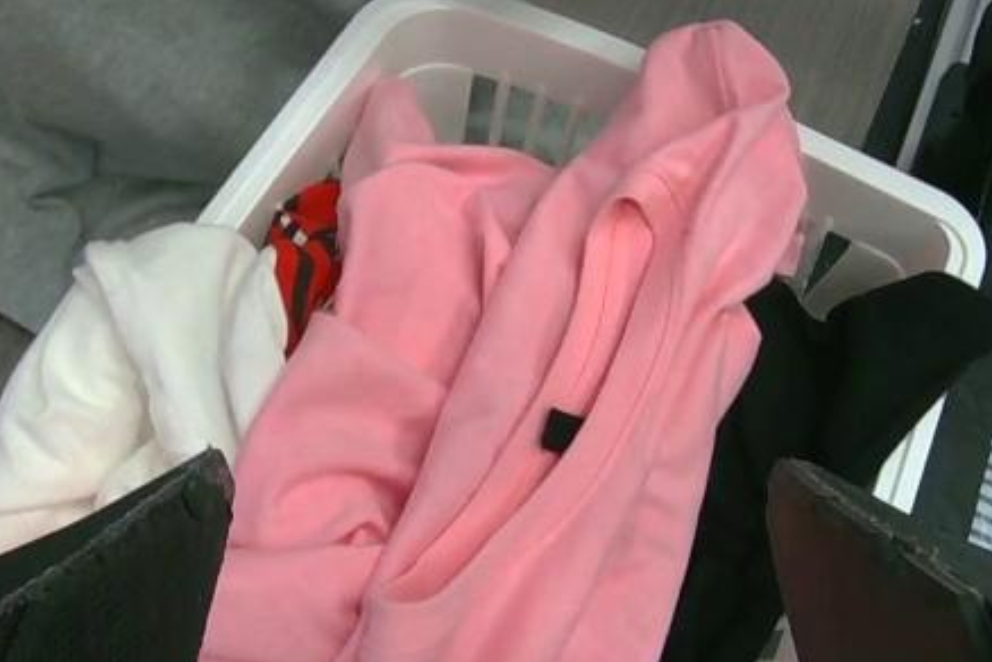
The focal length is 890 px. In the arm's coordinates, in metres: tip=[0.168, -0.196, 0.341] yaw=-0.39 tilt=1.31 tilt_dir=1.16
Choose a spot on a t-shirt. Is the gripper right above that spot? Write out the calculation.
T-shirt: pixel (483, 565)
Where the gripper would land: (480, 622)
Offset right in the picture: about 0.001 m
Offset up in the picture: about 0.018 m
Picture right, in the arm's axes = (cos(yaw), sin(yaw)) = (cos(-0.39), sin(-0.39)) = (0.925, -0.380)
Picture up, in the arm's axes = (-sin(yaw), cos(yaw)) = (0.380, 0.925)
Move = offset right * picture right + offset up * picture up = 0.001 * (0.925, -0.380) + 0.018 * (0.380, 0.925) = (0.008, 0.016) m
New position = tip + move = (0.168, -0.196) + (0.008, 0.016) = (0.176, -0.180) m
Length of the move = sqrt(0.008^2 + 0.016^2) = 0.018 m
Lined up (within 0.02 m)? 0.018 < 0.02, so yes
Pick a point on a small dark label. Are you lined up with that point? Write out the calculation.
Small dark label: pixel (565, 427)
Where the gripper would land: (480, 622)
Offset right in the picture: about 0.032 m
Offset up in the picture: about 0.073 m
Picture right, in the arm's axes = (cos(yaw), sin(yaw)) = (cos(-0.39), sin(-0.39)) = (0.925, -0.380)
Picture up, in the arm's axes = (-sin(yaw), cos(yaw)) = (0.380, 0.925)
Move = offset right * picture right + offset up * picture up = 0.032 * (0.925, -0.380) + 0.073 * (0.380, 0.925) = (0.057, 0.055) m
New position = tip + move = (0.168, -0.196) + (0.057, 0.055) = (0.225, -0.141) m
Length of the move = sqrt(0.057^2 + 0.055^2) = 0.079 m
Lined up (within 0.02 m)? 0.079 >= 0.02, so no
